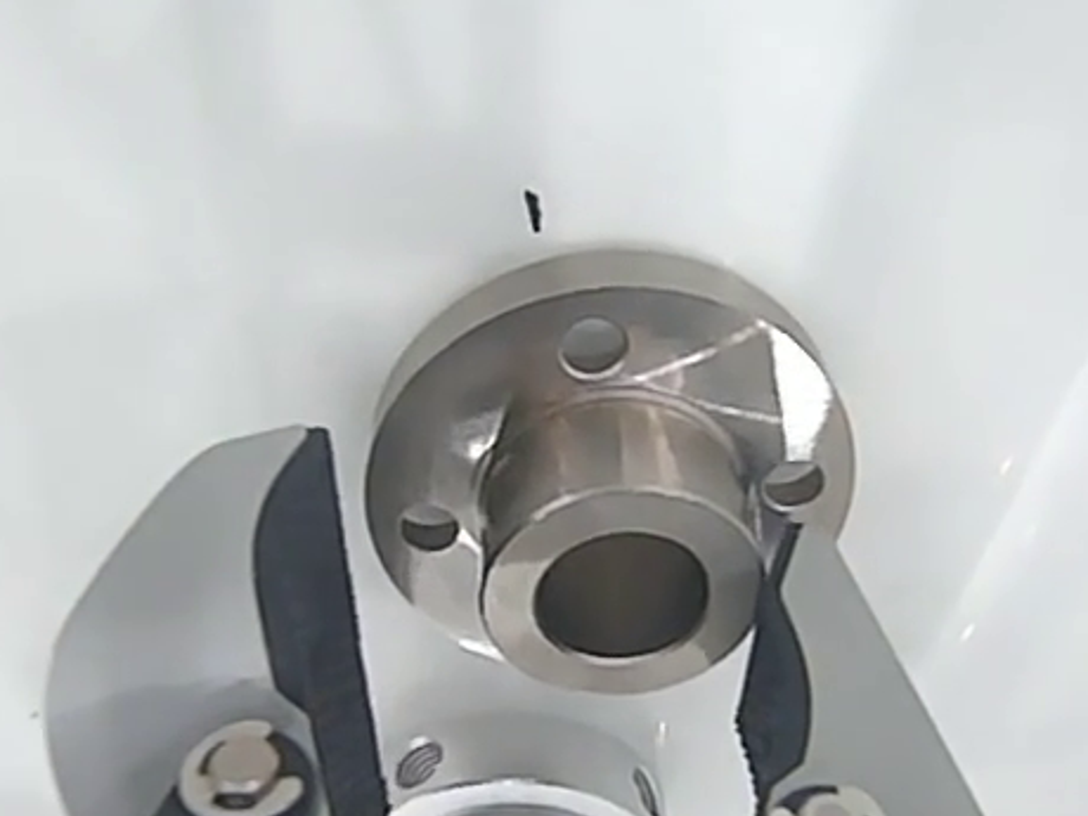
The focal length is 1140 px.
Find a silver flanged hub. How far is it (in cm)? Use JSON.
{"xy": [599, 448], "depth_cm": 11.6}
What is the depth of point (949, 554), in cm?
15.1
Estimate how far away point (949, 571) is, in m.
0.15
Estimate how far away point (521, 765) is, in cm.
15.9
